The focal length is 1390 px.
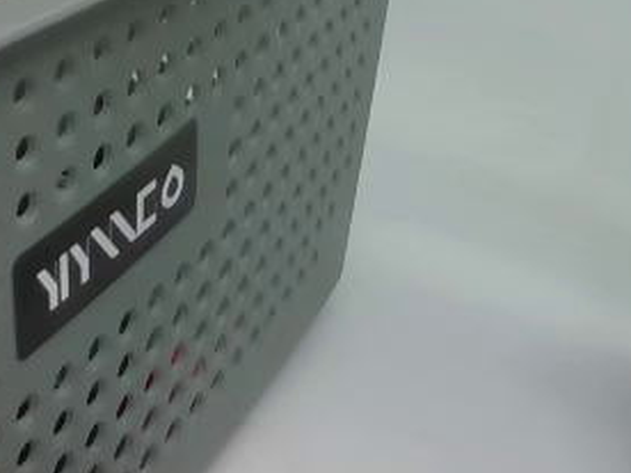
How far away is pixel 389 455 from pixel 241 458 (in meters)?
0.038

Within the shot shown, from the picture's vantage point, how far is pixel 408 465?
0.362m

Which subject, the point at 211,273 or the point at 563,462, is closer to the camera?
the point at 211,273

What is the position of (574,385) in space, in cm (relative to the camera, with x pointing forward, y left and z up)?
(39.7, -7.4, -4.2)

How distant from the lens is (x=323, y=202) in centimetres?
36.4

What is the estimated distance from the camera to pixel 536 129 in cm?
53.5

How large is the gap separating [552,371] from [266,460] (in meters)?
0.092

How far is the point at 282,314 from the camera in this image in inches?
14.11

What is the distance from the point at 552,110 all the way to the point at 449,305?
6.09 inches

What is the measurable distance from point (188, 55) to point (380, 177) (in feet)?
0.772

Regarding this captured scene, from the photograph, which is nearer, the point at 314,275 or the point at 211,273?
the point at 211,273

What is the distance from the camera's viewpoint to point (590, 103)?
55.9cm

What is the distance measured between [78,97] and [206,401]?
111mm

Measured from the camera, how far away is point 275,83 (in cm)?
30.5

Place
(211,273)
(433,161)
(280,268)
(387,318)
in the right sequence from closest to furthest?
1. (211,273)
2. (280,268)
3. (387,318)
4. (433,161)

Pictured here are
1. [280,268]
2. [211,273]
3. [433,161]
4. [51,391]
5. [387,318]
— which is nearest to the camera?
[51,391]

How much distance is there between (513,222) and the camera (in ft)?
1.547

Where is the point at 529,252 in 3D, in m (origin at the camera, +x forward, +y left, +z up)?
(0.457, -0.070, -0.005)

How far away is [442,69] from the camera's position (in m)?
0.574

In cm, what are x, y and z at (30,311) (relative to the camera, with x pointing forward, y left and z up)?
(23.7, 4.7, -1.2)

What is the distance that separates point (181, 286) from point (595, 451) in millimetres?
141

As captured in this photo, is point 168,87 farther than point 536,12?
No

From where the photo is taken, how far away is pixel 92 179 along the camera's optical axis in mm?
241
